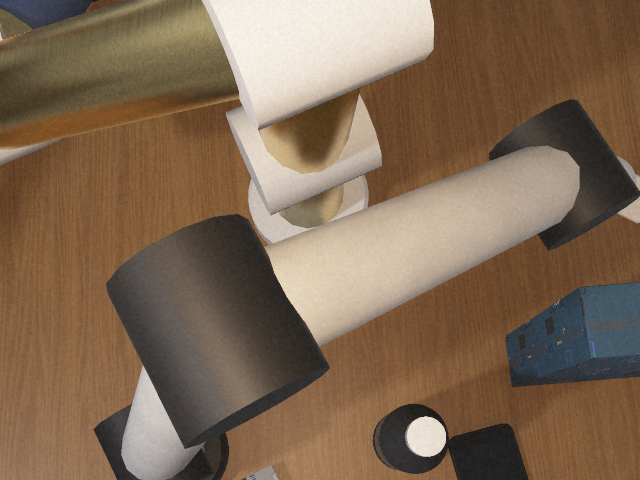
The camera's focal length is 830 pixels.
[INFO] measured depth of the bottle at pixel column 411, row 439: 638 mm
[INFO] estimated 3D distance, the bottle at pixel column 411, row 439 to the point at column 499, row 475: 250 mm
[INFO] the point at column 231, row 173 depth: 937 mm
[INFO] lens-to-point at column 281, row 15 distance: 423 mm
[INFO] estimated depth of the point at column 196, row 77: 483 mm
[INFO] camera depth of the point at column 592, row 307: 616 mm
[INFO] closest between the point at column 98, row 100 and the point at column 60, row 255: The point at column 98, row 100
